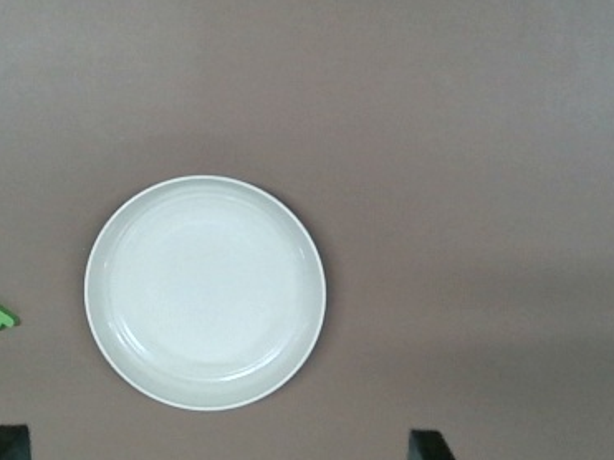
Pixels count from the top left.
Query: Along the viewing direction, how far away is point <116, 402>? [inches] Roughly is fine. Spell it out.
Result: twenty-two inches
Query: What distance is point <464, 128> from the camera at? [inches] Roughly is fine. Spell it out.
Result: twenty-one inches
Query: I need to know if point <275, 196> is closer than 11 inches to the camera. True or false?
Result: false
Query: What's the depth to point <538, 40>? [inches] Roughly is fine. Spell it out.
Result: twenty inches
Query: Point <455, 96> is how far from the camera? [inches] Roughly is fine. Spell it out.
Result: twenty-one inches
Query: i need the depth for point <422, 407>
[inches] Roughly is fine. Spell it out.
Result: twenty-two inches
